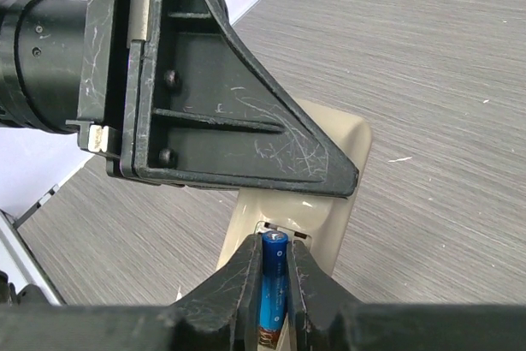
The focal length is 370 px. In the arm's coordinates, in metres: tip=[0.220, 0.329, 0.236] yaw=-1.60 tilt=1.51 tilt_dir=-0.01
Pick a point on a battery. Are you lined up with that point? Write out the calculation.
Battery: at (273, 304)
Spot straight below the gripper: (274, 248)
Gap right in the image ≈ 0.000 m
Gap up in the image ≈ -0.023 m
Image right, in the arm's axes = (cos(yaw), sin(yaw)) = (cos(-1.60), sin(-1.60)) = (-0.029, -1.000)
Image up, in the arm's axes = (-sin(yaw), cos(yaw)) = (1.000, -0.029)
Move = gap right × image right + gap up × image up = 0.000 × (-0.029, -1.000) + (-0.023) × (1.000, -0.029) = (-0.023, 0.001) m
Target = tip + move = (0.220, 0.329) + (-0.023, 0.001) = (0.197, 0.330) m
Distance to move = √((-0.023)² + 0.001²) = 0.023 m
Lined up (within 0.02 m)? 0.023 ≥ 0.02, so no
